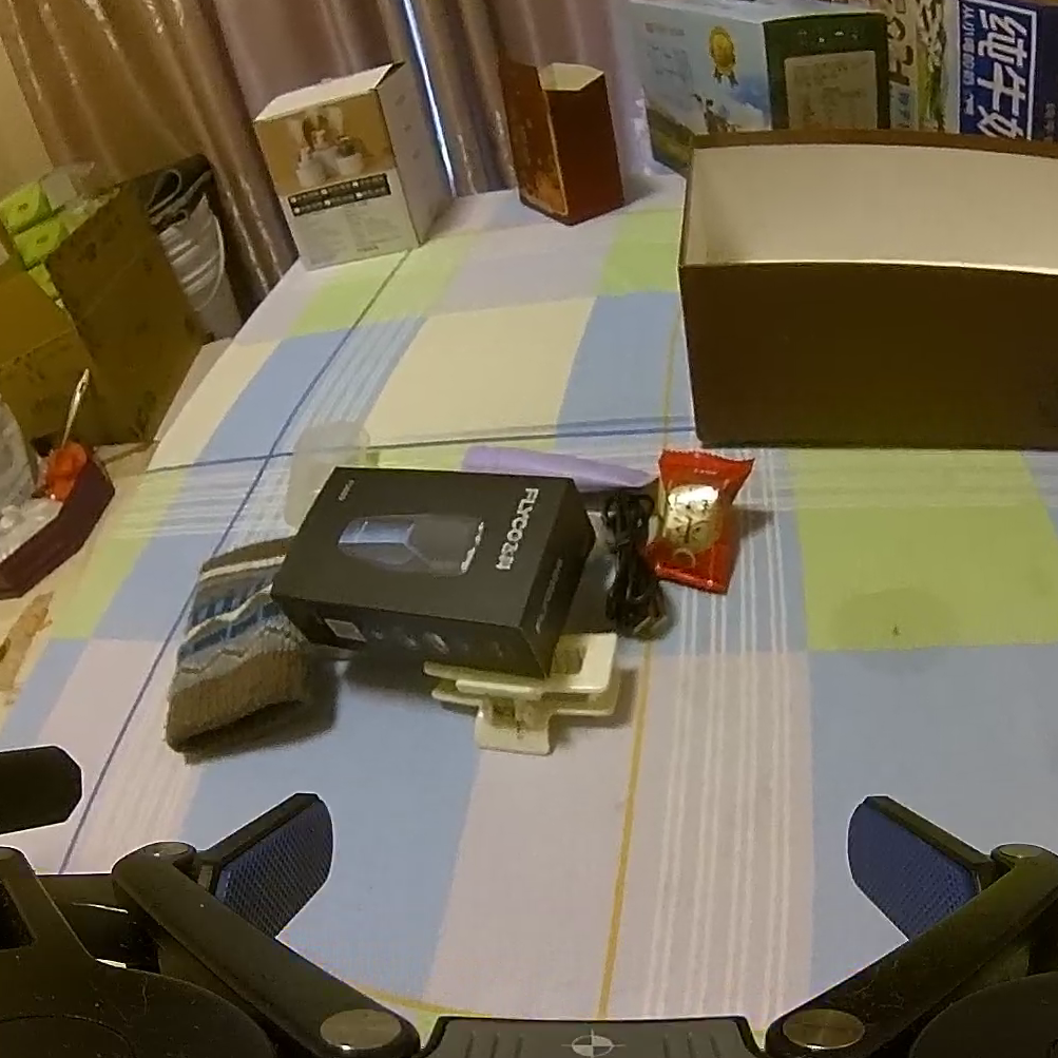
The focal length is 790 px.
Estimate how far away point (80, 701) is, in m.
0.415
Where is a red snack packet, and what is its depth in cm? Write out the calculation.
Pixel: (698, 515)
Edges: (657, 512), (735, 527)
Span in pixels = sqrt((735 - 657)^2 + (527 - 512)^2) = 79 px
Physical span: about 4.0 cm
Distance from the camera = focal length * physical span / span in pixels = 790 * 4.0 / 79 = 40.0 cm
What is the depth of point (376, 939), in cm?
29.9
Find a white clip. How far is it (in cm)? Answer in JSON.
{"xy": [530, 695], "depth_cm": 33.3}
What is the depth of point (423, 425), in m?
0.529
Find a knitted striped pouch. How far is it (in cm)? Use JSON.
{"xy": [235, 652], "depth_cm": 36.8}
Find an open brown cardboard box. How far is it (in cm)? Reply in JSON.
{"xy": [953, 327], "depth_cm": 37.0}
